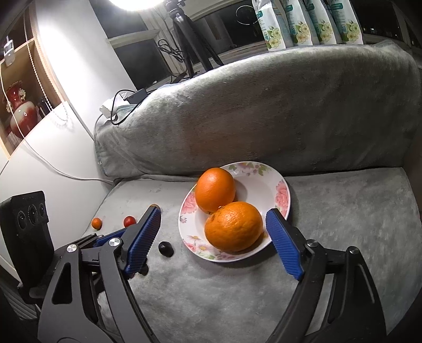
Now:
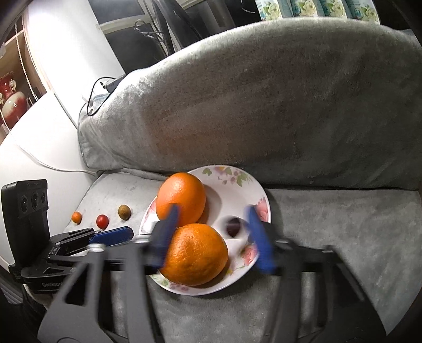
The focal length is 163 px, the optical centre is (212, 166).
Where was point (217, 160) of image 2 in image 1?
[240, 157]
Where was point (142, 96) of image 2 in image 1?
[181, 106]
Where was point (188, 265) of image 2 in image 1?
[240, 227]
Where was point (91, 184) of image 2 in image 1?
[108, 192]
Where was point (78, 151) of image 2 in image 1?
[95, 160]
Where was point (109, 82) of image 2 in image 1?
[129, 95]
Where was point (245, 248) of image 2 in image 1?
hidden
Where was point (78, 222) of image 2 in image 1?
[99, 228]
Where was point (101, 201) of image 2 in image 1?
[123, 206]
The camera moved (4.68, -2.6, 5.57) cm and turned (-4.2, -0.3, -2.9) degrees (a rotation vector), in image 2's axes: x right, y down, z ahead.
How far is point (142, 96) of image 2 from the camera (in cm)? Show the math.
Match in image 1: (181, 106)
Lens distortion: too large to triangulate
Estimated depth ≈ 18.2 cm
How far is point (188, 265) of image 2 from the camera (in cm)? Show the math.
Match in image 1: (240, 227)
Lens distortion: too large to triangulate
Estimated depth ≈ 11.3 cm
